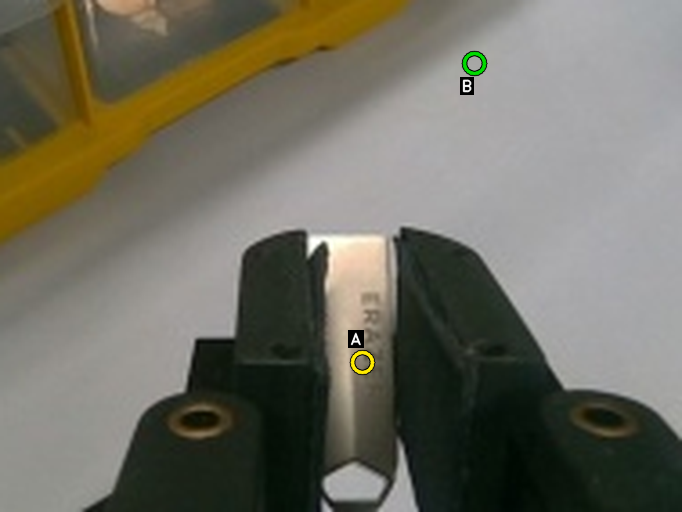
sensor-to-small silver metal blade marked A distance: 3.8 inches.
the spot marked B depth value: 15.6 inches.
